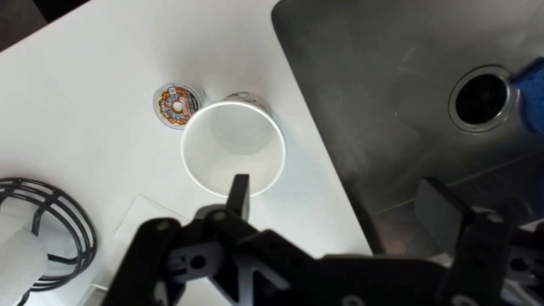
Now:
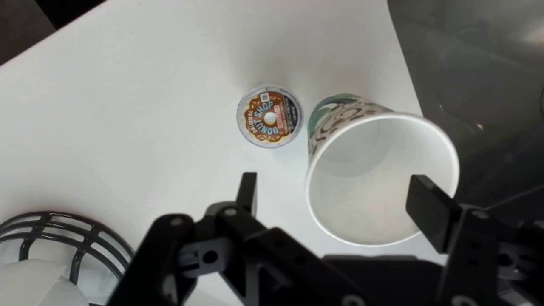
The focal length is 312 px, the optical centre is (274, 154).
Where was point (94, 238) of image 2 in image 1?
[54, 200]
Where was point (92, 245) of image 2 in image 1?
[51, 206]
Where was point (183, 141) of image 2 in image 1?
[124, 124]
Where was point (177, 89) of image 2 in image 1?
[117, 84]
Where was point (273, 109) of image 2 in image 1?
[179, 100]
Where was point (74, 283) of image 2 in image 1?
[35, 234]
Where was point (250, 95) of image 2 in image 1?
[162, 89]
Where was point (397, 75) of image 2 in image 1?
[284, 79]
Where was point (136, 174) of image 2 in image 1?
[88, 150]
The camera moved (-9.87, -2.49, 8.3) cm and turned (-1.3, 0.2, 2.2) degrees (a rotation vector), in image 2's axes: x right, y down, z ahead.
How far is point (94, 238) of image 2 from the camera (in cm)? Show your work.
In image 1: (54, 200)
Lens distortion: small
Without the rotation = (54, 200) rotated by (1.3, -0.2, -2.2) degrees = (55, 201)
Parallax in x = 55 - 94 = -39 px
Pixels from centre = 55 - 274 = -219 px
Depth = (focal length * move right - pixels from centre * move ahead) / parallax = (312 * (-9.87) - (-219) * 8.3) / (-39) = (-3079.44 - (-1817.7)) / (-39) = -1261.74 / (-39) = 32.4 cm
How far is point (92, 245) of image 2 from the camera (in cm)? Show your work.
In image 1: (51, 206)
Lens distortion: small
Without the rotation = (51, 206) rotated by (1.3, -0.2, -2.2) degrees = (52, 207)
Parallax in x = 52 - 92 = -40 px
Pixels from centre = 52 - 274 = -222 px
Depth = (focal length * move right - pixels from centre * move ahead) / parallax = (312 * (-9.87) - (-222) * 8.3) / (-40) = (-3079.44 - (-1842.6)) / (-40) = -1236.84 / (-40) = 30.9 cm
